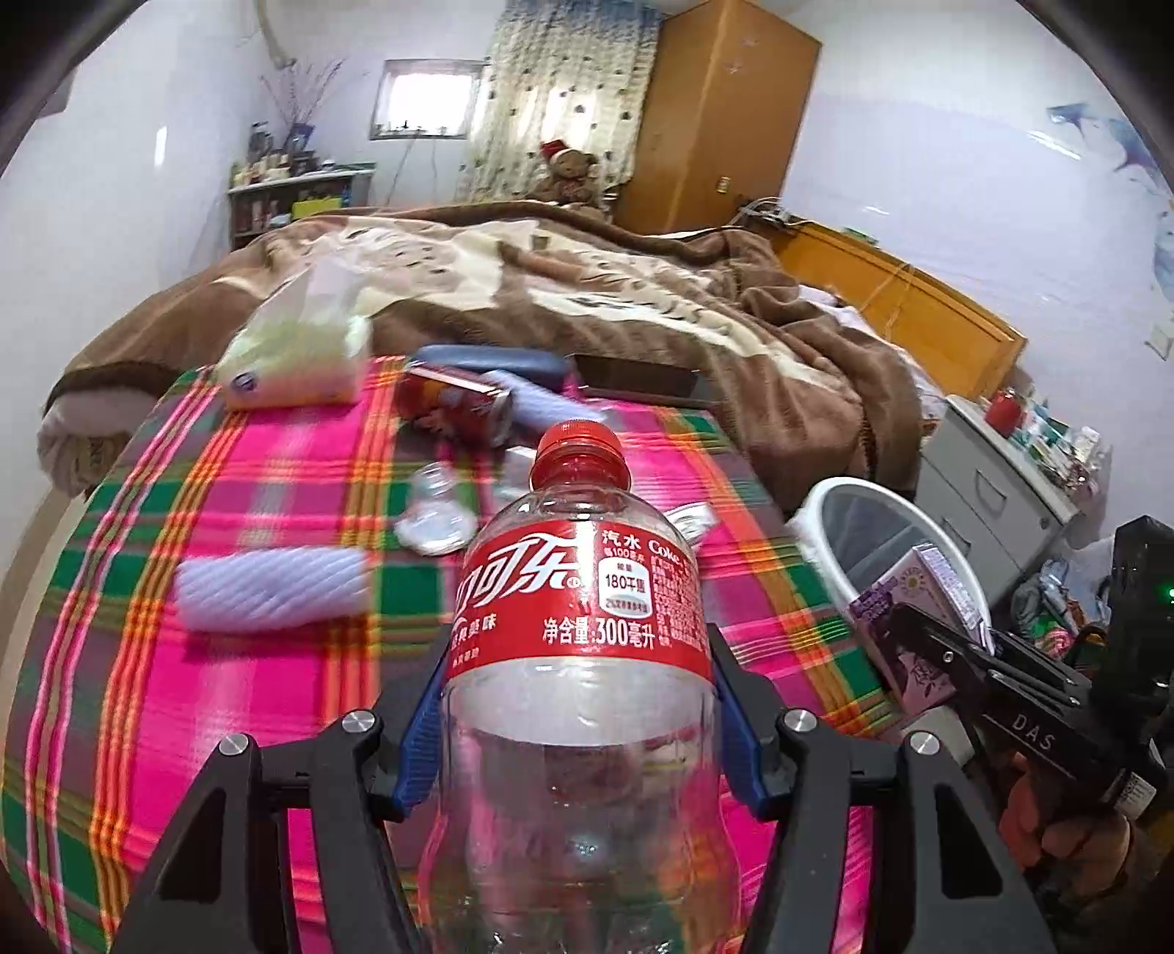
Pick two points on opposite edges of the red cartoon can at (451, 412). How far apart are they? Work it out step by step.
Actual span: about 5.0 cm
Endpoints: (444, 436), (465, 371)
Apparent span = sqrt((465 - 444)^2 + (436 - 371)^2) = 68 px
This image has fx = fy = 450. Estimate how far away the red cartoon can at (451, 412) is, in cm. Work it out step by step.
Depth = focal length * actual span / apparent span = 450 * 5.0 / 68 = 33.1 cm
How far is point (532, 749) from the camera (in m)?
0.072
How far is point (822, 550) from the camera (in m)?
0.318
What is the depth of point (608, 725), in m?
0.073
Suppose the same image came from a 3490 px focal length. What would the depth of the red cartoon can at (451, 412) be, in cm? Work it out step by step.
Depth = focal length * actual span / apparent span = 3490 * 5.0 / 68 = 256.6 cm
